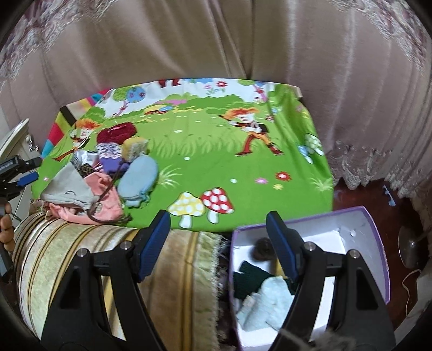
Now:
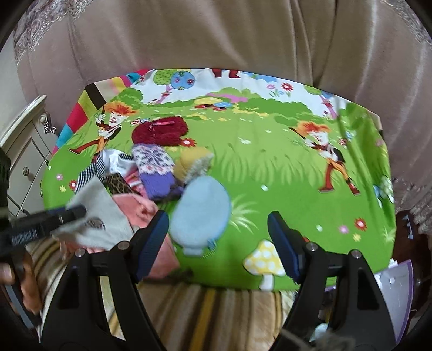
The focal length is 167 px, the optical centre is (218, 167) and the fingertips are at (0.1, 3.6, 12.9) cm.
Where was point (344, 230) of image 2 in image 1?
[261, 182]
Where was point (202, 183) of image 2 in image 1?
[140, 160]
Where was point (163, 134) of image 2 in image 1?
[118, 136]
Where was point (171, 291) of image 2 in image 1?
[113, 228]
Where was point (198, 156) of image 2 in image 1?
[136, 141]
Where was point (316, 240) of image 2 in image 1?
[228, 189]
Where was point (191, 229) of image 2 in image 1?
[129, 187]
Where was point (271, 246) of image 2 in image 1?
[189, 196]
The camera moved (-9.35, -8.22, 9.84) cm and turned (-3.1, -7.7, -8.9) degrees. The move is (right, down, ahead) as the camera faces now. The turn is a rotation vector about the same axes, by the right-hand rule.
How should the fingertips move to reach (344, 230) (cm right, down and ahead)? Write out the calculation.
Match in image 1: (261, 182)
Lens distortion: too large to triangulate
Estimated depth ~ 21.2 cm
Right of the camera ~ 21.8 cm
Down from the camera ~ 11.0 cm
Offset = (right, down, depth) - fingertips = (21.8, 11.0, 21.2) - (0.1, 3.6, 12.9) = (21.7, 7.4, 8.3) cm
Between the fingers? no
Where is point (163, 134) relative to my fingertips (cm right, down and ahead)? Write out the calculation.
Match in image 1: (118, 136)
Lens distortion: too large to triangulate
Estimated depth ~ 34.0 cm
Right of the camera ~ -11.8 cm
Down from the camera ~ -7.1 cm
Offset = (right, down, depth) - fingertips = (-11.8, -7.1, 34.0) - (0.1, 3.6, 12.9) = (-11.9, -10.7, 21.1) cm
Between the fingers? no
